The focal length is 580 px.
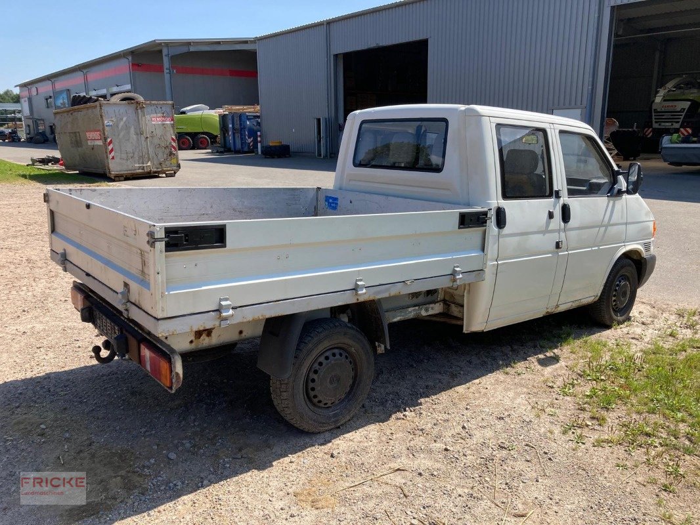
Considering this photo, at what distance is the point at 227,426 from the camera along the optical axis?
12.3 feet

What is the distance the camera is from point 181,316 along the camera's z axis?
288 cm

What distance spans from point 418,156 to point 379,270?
146 centimetres

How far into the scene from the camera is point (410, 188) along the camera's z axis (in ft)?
15.3

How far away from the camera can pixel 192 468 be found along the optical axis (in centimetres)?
330

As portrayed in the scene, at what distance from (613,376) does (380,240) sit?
234 centimetres

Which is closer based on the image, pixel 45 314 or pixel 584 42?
pixel 45 314

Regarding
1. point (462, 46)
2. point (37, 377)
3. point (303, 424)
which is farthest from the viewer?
point (462, 46)

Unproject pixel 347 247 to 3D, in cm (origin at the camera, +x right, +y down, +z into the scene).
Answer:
(-2, -9, 338)

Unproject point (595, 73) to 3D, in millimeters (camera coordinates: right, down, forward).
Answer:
(7612, -5859, 17891)

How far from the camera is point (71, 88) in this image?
52.3 m

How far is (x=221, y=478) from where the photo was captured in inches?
127

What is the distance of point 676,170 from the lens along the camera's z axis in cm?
2047

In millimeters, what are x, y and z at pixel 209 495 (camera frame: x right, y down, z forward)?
(-745, 1238, 3064)

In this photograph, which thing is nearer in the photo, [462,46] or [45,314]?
[45,314]

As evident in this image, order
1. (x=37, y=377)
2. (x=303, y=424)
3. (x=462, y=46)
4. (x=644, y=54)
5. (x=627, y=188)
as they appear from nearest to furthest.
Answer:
(x=303, y=424), (x=37, y=377), (x=627, y=188), (x=462, y=46), (x=644, y=54)

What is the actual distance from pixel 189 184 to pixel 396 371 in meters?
14.0

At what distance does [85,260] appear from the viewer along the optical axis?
3709 mm

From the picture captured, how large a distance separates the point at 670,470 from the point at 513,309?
5.15 ft

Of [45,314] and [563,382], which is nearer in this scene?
[563,382]

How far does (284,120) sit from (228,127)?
478cm

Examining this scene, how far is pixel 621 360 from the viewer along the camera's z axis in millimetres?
4773

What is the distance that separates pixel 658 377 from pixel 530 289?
3.78 ft
